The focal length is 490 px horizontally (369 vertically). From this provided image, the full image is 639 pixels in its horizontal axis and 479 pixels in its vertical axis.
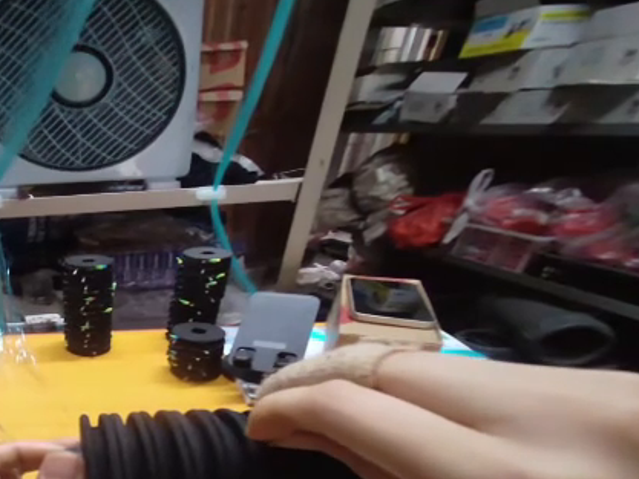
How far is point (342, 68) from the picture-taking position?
2.382 feet

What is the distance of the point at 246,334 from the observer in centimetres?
52.2

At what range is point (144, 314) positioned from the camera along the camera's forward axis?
84.9cm

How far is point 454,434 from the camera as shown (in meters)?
0.116

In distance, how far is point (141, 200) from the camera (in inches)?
26.16

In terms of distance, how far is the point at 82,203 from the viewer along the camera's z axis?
2.026 feet

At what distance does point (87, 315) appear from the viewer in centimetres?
51.8

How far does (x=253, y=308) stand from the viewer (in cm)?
54.4

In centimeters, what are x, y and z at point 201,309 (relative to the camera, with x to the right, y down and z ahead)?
(-11.5, 9.7, 59.5)

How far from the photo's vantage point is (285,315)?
0.546m
